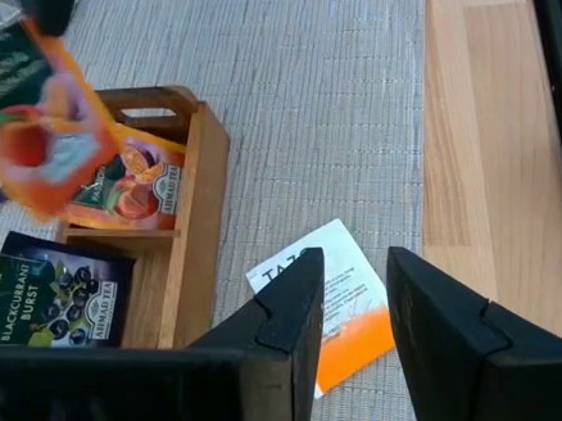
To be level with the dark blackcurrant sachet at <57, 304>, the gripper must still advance 0.09 metres.
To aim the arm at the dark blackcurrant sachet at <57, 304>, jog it 0.14 metres left and 0.07 metres down.
